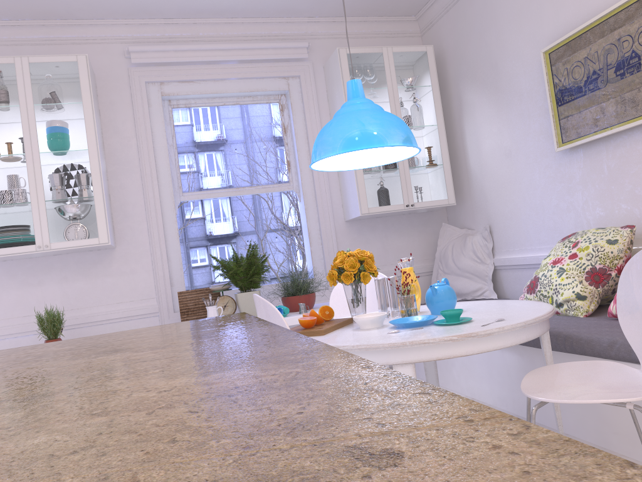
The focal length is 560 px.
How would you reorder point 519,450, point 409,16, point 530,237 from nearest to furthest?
point 519,450 → point 530,237 → point 409,16

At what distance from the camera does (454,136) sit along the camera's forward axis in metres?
4.59

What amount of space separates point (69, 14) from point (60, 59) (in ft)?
1.62

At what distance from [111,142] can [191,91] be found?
0.74m

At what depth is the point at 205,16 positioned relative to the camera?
4303mm

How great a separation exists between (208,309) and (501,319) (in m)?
1.95

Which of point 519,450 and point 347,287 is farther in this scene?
point 347,287

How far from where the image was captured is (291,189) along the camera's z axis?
464 centimetres

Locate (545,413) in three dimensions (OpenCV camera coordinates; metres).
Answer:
(1.08, 0.83, 2.68)

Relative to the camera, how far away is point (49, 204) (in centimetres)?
365

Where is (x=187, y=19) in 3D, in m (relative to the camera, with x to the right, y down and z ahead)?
(-1.03, -1.71, 4.30)

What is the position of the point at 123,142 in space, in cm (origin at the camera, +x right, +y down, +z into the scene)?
(-148, -74, 418)

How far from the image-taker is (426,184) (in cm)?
439

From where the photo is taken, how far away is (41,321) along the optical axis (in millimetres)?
3532

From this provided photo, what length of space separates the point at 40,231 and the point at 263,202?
14.3 ft

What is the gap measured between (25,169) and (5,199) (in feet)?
0.76

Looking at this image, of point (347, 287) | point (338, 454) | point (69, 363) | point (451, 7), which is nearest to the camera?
point (338, 454)

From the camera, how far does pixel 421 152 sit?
440 cm

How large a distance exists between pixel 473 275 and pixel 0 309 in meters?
3.45

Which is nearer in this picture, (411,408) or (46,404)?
(411,408)

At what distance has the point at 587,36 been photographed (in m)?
3.03

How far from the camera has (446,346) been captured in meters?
1.87

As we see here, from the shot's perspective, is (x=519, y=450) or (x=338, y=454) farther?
(x=338, y=454)
